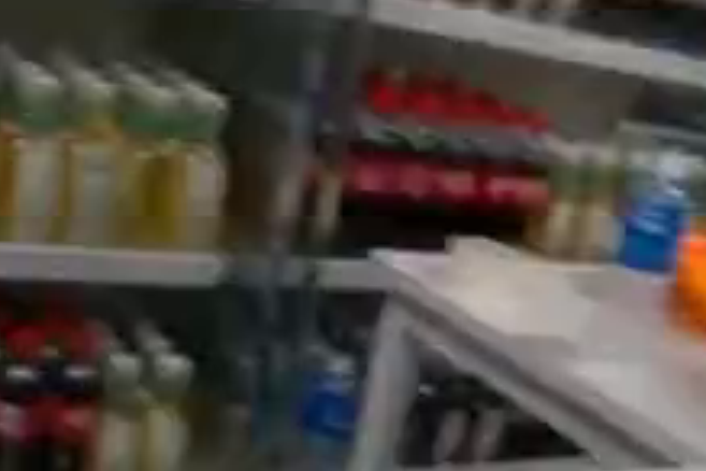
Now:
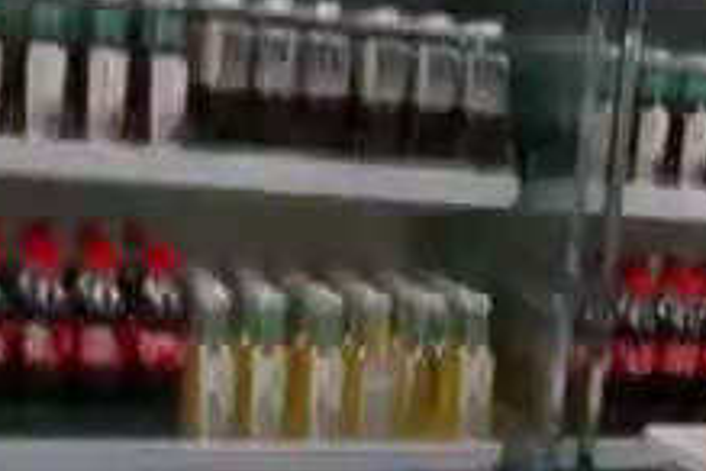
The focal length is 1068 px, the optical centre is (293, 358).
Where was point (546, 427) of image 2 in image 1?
[273, 242]
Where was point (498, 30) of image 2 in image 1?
out of view
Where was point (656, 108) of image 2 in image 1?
out of view
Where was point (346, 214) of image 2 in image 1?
out of view
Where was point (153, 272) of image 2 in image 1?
out of view
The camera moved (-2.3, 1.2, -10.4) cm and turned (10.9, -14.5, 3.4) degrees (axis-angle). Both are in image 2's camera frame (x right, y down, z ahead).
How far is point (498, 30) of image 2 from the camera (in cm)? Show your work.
Same point in image 1: out of view, so can't triangulate
Estimated depth: about 141.1 cm
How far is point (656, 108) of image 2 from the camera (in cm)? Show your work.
Same point in image 1: out of view, so can't triangulate
Estimated depth: about 148.8 cm
